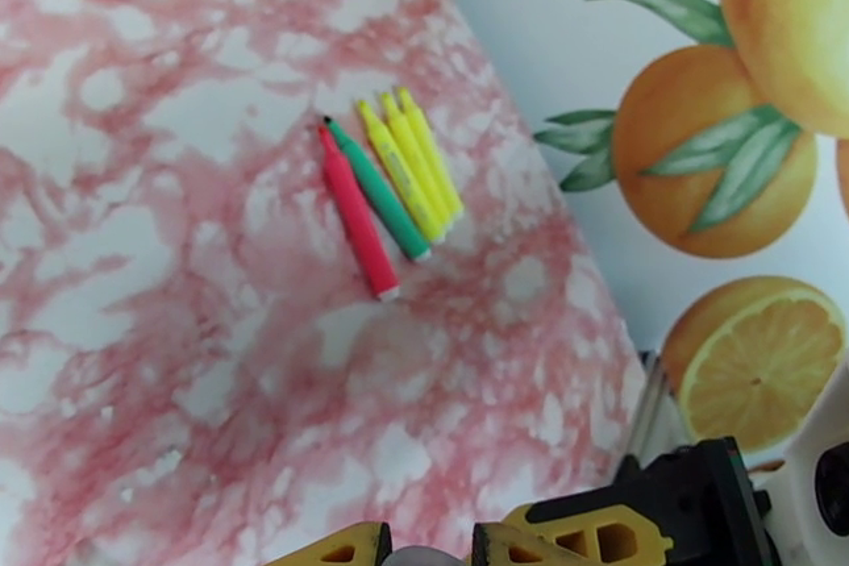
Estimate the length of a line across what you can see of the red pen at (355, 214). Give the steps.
True size ≈ 12.4 cm
Opposite edges: (319, 125), (389, 298)
Size in the image = √((389 - 319)² + (298 - 125)²) = 187 px
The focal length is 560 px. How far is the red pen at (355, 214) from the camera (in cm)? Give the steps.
Distance = focal length · true size / size in the image = 560 · 12.4 / 187 = 37.1 cm
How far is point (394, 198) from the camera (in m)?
0.387
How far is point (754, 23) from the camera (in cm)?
50.9
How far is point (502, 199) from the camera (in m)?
0.532
